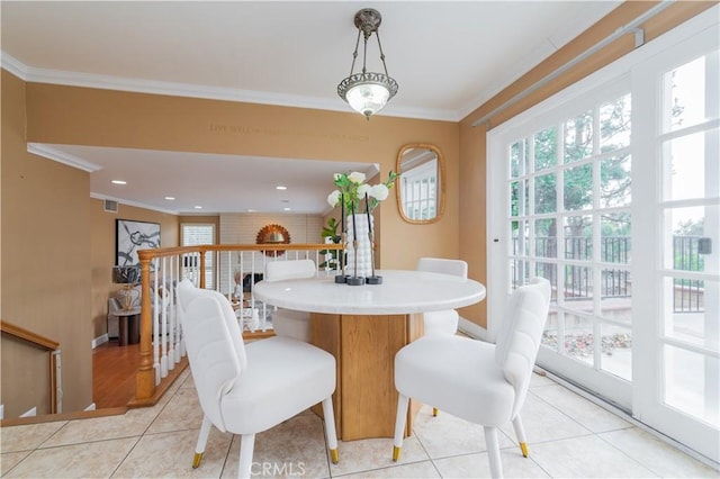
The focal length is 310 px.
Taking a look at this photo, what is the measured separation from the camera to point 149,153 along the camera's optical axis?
275cm

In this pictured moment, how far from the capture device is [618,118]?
179 cm

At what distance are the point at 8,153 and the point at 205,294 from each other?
8.58 feet

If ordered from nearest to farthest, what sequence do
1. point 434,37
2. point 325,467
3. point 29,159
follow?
point 325,467, point 434,37, point 29,159

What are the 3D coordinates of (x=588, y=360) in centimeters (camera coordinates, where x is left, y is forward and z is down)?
(-147, 198, 78)

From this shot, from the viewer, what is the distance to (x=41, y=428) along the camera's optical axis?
1.57 meters

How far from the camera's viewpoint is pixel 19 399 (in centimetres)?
233

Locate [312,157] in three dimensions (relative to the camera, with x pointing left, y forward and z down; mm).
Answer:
(463, 2973, -789)

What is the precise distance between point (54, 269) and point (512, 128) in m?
4.16

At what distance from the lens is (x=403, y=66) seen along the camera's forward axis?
2404 millimetres

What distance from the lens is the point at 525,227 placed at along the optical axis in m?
2.52

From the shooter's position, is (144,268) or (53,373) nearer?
(144,268)

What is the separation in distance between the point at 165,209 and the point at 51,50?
6259mm

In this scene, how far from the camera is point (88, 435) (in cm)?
152

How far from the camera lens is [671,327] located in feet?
4.97

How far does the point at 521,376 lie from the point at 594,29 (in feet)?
6.87

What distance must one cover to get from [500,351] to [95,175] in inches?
185

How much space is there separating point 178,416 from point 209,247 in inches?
54.1

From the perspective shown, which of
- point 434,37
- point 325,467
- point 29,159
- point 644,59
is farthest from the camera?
point 29,159

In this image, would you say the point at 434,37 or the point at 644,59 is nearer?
the point at 644,59

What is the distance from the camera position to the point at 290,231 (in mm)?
9039

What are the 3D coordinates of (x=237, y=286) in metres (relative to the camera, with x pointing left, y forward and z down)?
(3.02, 7.59, 1.15)

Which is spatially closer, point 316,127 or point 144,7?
point 144,7
